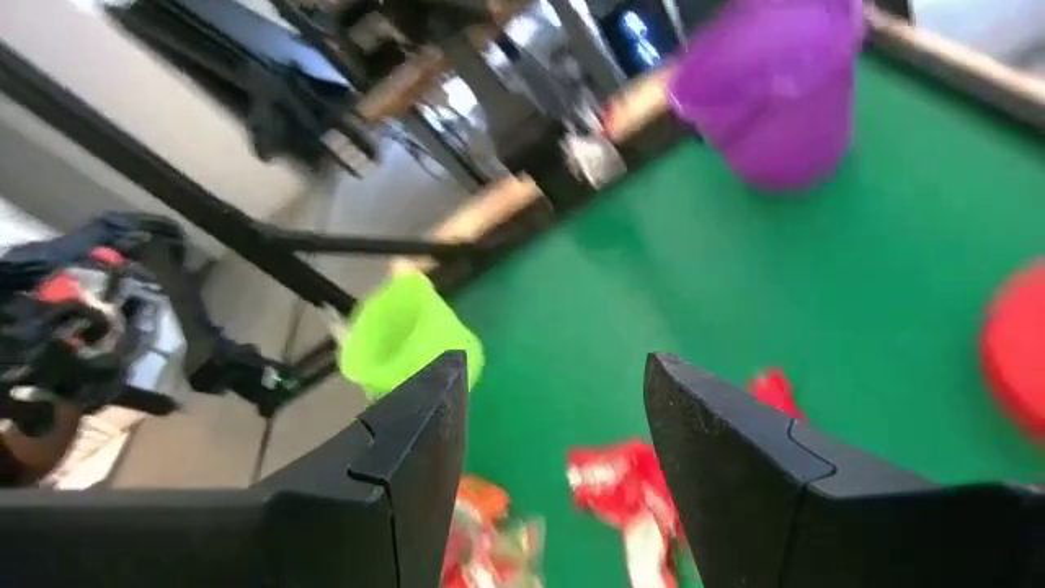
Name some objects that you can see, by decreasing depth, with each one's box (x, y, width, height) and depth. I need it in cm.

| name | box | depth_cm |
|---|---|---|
| lime green cup | [338, 271, 147, 129] | 68.0 |
| purple bucket | [668, 0, 196, 191] | 54.8 |
| orange snack packet | [456, 475, 53, 49] | 51.5 |
| red candy wrapper | [567, 441, 112, 147] | 43.7 |
| red round object | [981, 260, 64, 181] | 32.9 |

